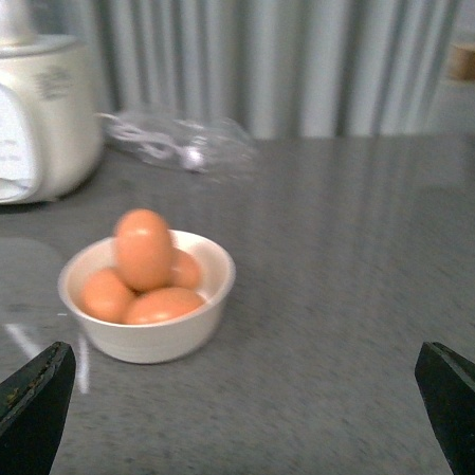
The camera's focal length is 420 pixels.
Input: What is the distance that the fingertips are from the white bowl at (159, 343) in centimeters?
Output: 17.5
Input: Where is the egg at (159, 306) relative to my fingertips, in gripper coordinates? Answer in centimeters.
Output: 3.8 left, 9.5 down and 14.7 forward
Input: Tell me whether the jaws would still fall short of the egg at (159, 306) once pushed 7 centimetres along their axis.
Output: yes
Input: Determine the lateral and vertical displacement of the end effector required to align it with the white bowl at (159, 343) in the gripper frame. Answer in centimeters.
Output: 3.7 left and 11.1 down
